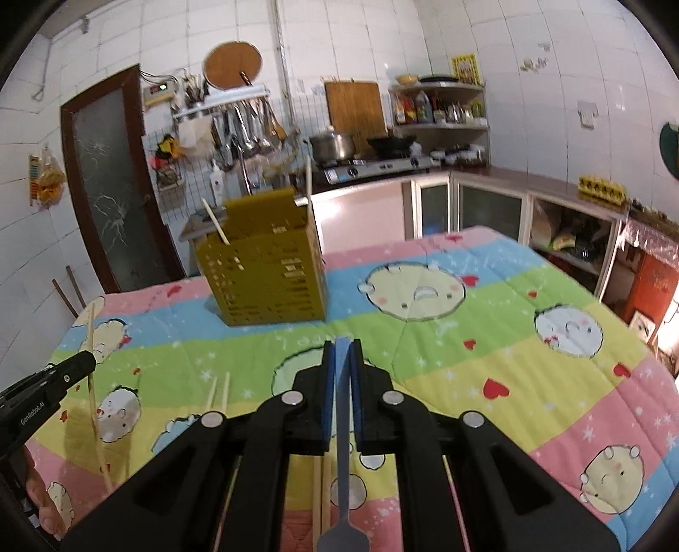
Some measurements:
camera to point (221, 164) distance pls 133 centimeters
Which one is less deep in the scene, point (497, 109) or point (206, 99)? point (206, 99)
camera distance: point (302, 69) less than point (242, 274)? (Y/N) N
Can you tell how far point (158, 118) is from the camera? 106 centimeters
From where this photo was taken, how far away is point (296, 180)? 150 centimeters
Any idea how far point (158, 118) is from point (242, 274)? 154 centimeters
